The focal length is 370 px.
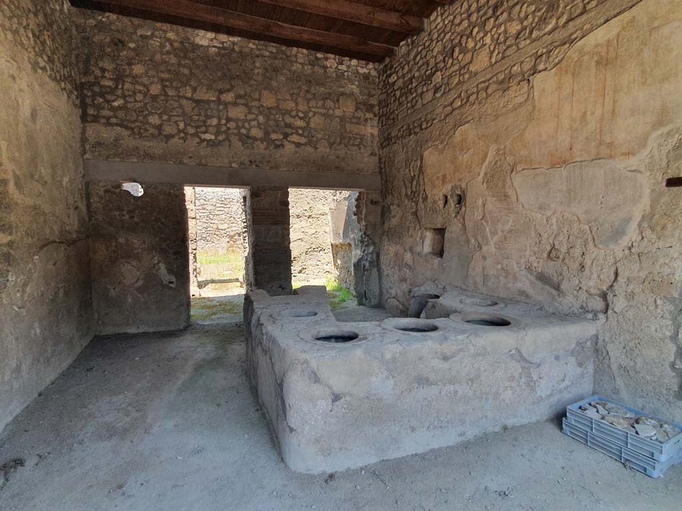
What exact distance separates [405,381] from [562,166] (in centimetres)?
214

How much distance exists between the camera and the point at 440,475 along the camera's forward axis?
202 centimetres

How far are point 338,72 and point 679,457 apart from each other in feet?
18.6

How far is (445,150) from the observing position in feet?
14.4

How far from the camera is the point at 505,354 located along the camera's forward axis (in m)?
2.40

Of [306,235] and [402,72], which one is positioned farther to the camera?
[306,235]

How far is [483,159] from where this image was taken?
12.4 feet

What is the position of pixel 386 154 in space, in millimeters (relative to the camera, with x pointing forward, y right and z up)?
(5746, 705, 1570)

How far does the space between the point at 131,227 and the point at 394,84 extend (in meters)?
4.15

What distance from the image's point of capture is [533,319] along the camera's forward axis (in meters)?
2.80

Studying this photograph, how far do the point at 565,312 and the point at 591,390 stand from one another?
0.59 metres

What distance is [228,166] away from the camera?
17.0 feet

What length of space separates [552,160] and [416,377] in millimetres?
2131

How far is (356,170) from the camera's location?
231 inches

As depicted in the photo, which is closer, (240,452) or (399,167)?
(240,452)

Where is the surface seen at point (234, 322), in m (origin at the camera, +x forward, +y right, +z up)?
(5.46, -1.56, -0.98)

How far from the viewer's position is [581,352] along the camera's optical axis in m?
2.64

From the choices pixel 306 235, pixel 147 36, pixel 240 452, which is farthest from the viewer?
pixel 306 235

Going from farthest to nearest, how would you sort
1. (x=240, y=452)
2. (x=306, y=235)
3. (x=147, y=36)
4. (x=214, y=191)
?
(x=214, y=191), (x=306, y=235), (x=147, y=36), (x=240, y=452)

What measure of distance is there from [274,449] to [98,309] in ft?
12.0

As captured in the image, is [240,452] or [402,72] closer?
[240,452]

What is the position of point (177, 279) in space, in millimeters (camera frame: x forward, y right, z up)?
(5027, -2212, -329)

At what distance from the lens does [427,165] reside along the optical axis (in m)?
4.75
